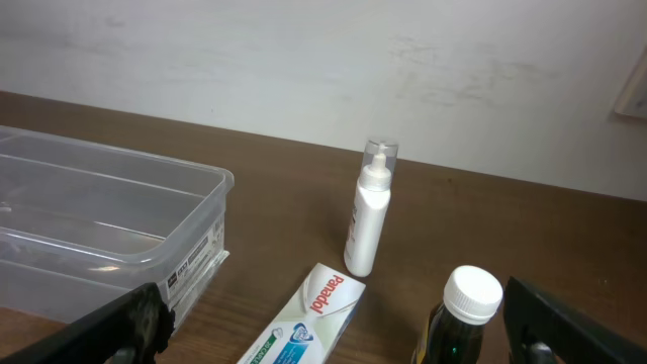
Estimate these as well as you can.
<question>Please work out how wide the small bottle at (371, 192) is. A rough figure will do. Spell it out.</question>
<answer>three centimetres</answer>
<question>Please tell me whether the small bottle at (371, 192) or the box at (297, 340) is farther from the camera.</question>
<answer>the small bottle</answer>
